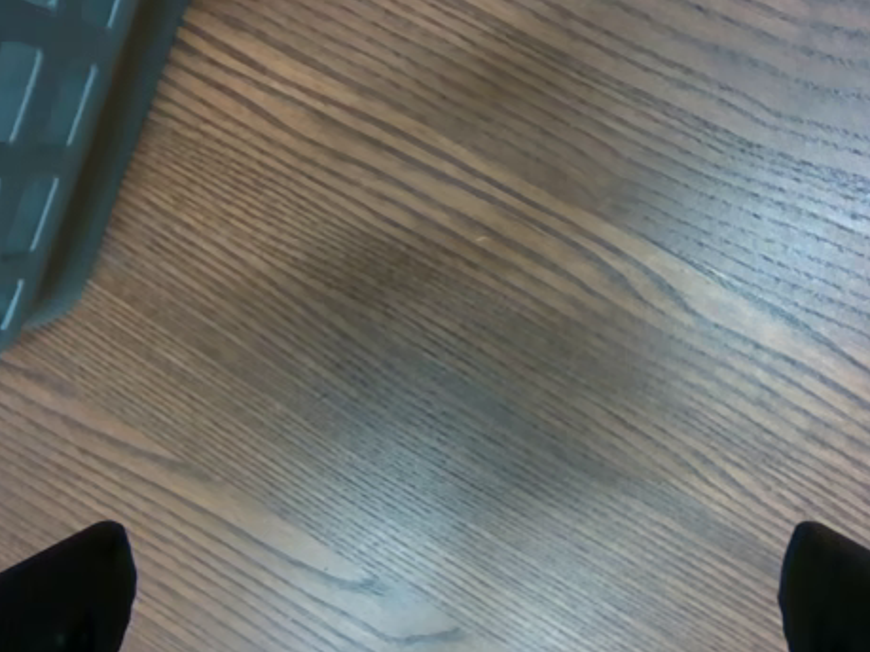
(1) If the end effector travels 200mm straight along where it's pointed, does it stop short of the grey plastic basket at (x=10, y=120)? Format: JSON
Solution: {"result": false}
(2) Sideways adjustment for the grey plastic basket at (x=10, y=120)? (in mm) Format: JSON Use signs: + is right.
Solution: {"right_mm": -127}
